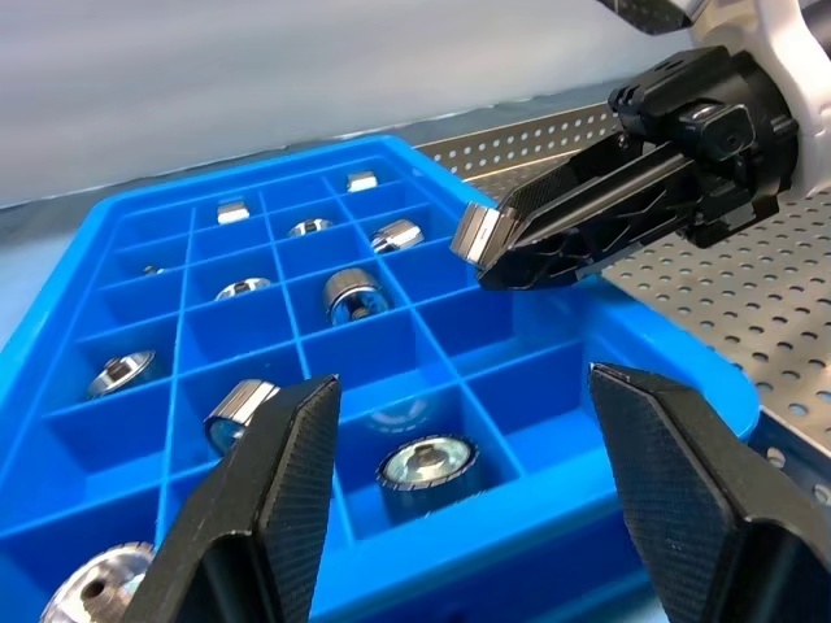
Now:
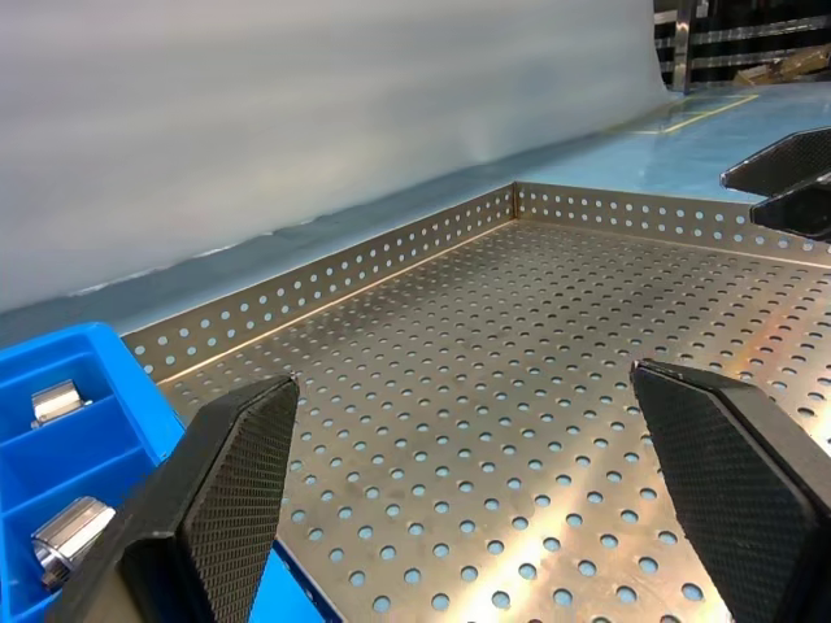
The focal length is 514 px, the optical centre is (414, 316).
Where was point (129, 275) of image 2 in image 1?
[378, 128]
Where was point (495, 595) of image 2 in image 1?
hidden
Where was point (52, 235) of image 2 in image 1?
[330, 87]
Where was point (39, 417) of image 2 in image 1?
[352, 189]
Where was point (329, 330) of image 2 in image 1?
hidden
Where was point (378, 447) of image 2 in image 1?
hidden
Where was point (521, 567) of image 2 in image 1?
hidden
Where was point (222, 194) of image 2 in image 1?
[458, 66]
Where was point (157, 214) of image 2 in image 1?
[405, 78]
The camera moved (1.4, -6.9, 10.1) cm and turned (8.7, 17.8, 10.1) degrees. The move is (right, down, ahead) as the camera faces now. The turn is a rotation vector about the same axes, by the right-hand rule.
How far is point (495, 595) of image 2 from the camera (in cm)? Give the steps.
Match in image 1: hidden, so can't triangulate
Depth by eye ≈ 19.6 cm
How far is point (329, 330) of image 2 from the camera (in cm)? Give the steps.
Match in image 1: hidden, so can't triangulate
Depth by eye ≈ 41.3 cm
